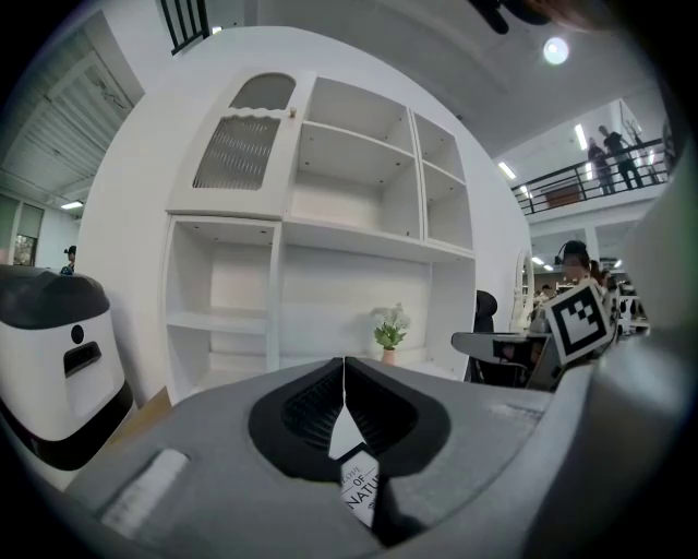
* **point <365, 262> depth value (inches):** 26.9
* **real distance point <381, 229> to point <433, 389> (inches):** 27.4
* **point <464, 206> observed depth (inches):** 23.0
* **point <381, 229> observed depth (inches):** 27.4
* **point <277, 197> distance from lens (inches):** 13.2
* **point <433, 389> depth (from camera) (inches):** 2.5
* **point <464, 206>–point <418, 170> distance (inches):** 11.1
